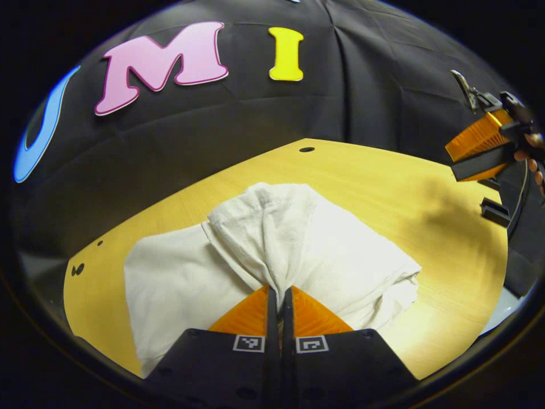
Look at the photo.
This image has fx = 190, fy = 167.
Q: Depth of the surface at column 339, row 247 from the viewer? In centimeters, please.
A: 16.7 centimeters
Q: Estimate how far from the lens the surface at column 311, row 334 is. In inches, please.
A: 2.7 inches
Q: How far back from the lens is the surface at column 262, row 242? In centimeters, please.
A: 16.0 centimeters
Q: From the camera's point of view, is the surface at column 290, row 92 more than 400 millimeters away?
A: yes
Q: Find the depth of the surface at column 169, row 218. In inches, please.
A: 15.2 inches
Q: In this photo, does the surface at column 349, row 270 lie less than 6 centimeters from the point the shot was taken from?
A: no
